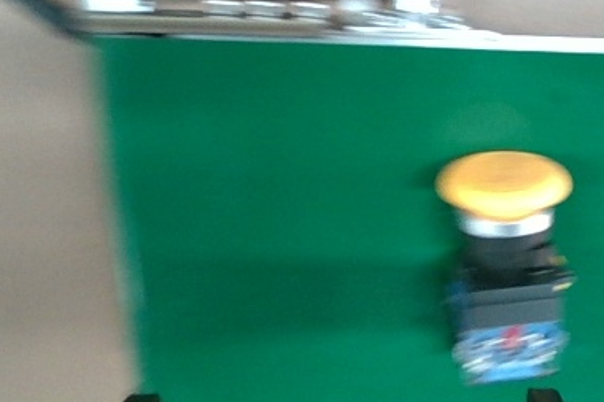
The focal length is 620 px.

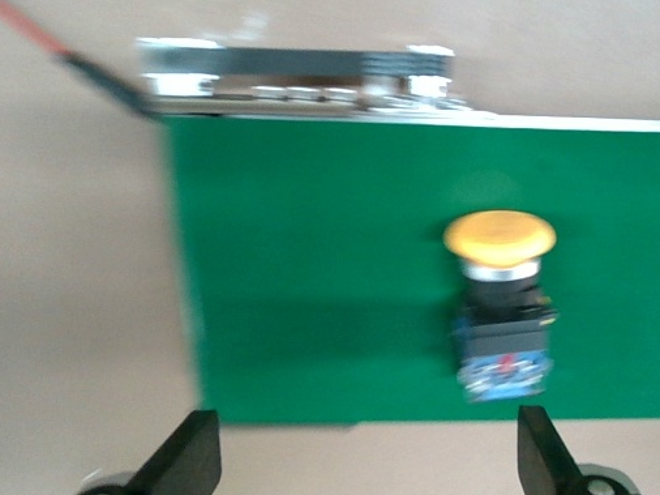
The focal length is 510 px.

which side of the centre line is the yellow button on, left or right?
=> Right
